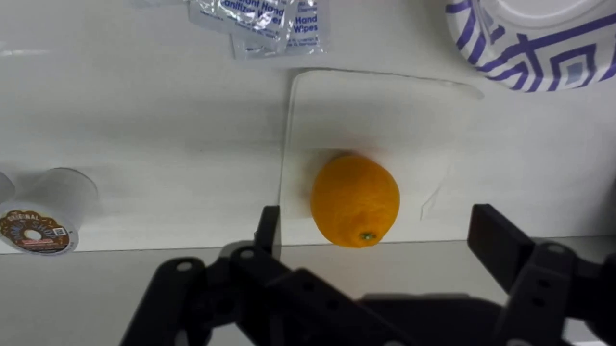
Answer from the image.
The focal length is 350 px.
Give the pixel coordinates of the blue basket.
This image doesn't seem to have a blue basket in it.
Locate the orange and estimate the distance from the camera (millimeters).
x=355, y=201, 223 mm
